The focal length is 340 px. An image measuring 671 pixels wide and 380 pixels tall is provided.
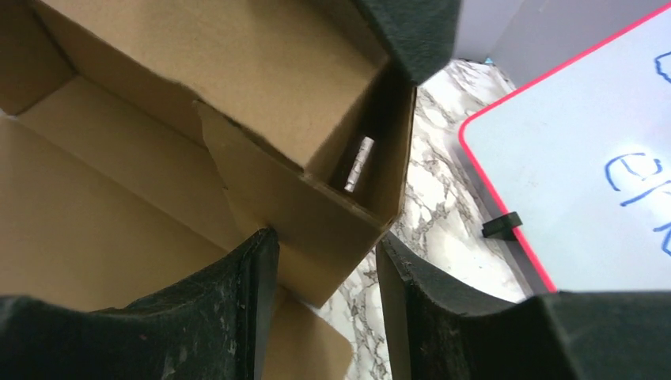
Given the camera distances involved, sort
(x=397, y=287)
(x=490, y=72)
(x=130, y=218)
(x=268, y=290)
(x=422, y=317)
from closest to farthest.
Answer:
1. (x=422, y=317)
2. (x=397, y=287)
3. (x=268, y=290)
4. (x=130, y=218)
5. (x=490, y=72)

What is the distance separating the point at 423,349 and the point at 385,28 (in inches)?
2.71

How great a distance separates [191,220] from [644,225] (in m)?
0.330

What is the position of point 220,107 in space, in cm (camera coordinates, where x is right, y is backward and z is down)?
(-3.0, -8.7, -2.1)

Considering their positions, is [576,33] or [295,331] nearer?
[295,331]

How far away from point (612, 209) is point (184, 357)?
32.6 centimetres

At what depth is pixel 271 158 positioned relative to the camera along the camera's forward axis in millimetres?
90

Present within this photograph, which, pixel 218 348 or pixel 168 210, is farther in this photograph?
pixel 168 210

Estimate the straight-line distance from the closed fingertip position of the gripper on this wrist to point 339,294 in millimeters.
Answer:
114

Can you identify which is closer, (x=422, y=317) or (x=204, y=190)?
(x=422, y=317)

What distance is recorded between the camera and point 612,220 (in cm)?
26.9

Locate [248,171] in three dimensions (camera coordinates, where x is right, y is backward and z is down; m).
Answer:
(-0.028, -0.106, -0.006)

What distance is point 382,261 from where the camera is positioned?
124 mm

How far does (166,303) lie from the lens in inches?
2.77

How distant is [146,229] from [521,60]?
609 millimetres

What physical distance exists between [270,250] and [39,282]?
157 millimetres

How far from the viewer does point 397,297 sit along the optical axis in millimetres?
92

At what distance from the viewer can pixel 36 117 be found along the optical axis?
227 millimetres

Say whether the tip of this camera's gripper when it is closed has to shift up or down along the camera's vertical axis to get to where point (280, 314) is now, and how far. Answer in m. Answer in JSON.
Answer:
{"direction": "down", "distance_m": 0.061}

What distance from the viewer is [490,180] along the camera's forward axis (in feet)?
1.104

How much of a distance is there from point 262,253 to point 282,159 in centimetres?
4.4

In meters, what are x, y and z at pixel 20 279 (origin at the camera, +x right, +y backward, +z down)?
(-0.178, -0.190, 0.049)

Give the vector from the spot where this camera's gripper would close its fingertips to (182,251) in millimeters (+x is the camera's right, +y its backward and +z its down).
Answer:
(-92, -65, 18)

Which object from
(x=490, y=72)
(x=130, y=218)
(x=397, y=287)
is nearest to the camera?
(x=397, y=287)

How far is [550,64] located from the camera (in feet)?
1.710

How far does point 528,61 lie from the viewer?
21.93 inches

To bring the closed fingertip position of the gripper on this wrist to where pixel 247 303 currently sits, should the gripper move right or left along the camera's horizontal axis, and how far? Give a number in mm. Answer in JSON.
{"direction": "left", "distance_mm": 21}
